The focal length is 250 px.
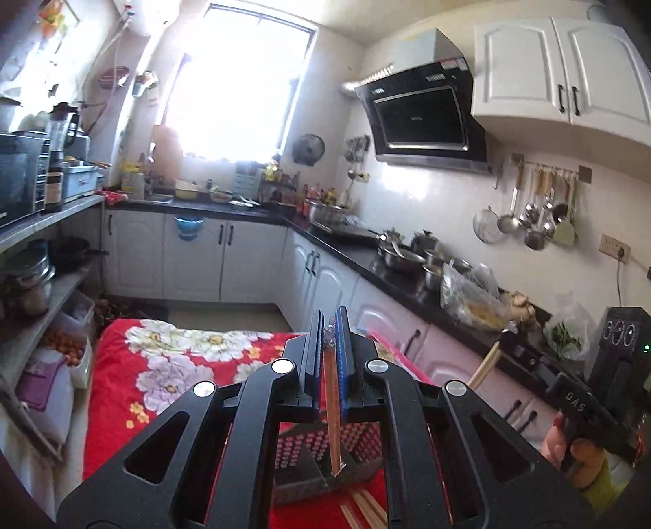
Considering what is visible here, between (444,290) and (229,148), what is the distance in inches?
76.20

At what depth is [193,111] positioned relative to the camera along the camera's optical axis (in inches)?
62.71

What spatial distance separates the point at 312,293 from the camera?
135.3 cm

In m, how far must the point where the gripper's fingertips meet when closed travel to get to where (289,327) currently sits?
1.588

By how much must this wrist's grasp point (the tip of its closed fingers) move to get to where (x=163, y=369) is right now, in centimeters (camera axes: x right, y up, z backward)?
(-32.6, -18.8, -26.5)

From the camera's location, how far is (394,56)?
1.153 m

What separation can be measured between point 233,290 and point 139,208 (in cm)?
85.0

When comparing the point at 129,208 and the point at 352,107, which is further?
the point at 352,107

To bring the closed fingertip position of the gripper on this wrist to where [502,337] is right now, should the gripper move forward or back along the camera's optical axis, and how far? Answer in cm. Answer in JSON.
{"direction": "forward", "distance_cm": 3.6}

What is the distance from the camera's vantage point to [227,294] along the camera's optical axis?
164.3cm

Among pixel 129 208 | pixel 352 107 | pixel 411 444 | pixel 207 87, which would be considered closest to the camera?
pixel 411 444

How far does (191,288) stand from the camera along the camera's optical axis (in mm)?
1502

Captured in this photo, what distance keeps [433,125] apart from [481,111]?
393 millimetres

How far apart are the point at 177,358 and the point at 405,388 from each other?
52.8 centimetres

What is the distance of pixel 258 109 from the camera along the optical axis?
1.854 m

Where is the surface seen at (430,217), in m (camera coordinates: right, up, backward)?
(0.607, 0.245, -1.343)

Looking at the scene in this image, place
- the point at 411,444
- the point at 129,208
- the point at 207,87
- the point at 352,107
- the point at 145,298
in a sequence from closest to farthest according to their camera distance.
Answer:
the point at 411,444, the point at 129,208, the point at 145,298, the point at 207,87, the point at 352,107

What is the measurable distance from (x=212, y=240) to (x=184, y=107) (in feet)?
4.025

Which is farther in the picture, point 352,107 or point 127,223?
point 352,107

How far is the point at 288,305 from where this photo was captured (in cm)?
163.4

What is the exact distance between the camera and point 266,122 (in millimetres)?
1928

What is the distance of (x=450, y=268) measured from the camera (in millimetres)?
697

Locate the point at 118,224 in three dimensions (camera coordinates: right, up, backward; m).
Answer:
(-1.244, 0.210, -1.123)

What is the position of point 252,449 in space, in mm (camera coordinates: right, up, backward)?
(-17, -44, -44)

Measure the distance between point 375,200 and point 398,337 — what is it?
47.61 inches

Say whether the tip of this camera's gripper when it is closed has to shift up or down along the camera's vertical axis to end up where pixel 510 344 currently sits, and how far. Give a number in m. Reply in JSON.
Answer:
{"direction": "down", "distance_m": 0.036}
